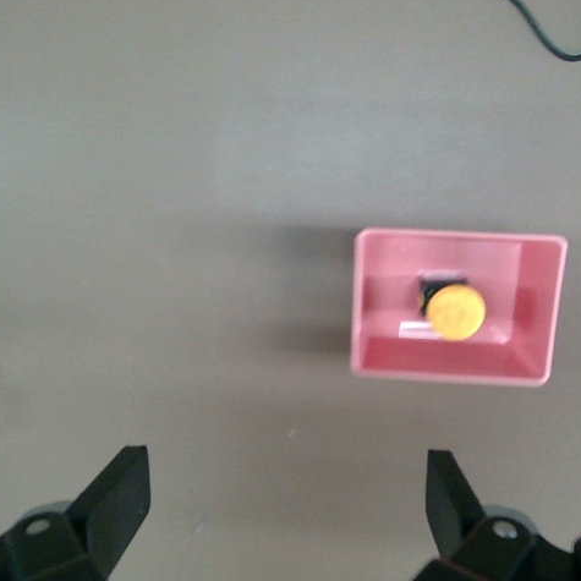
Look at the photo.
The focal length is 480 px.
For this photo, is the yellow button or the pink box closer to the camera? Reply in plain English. In the comparison between the yellow button and the pink box, the closer to the camera is the yellow button.
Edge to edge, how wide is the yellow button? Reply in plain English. The yellow button is roughly 3.9 cm across.
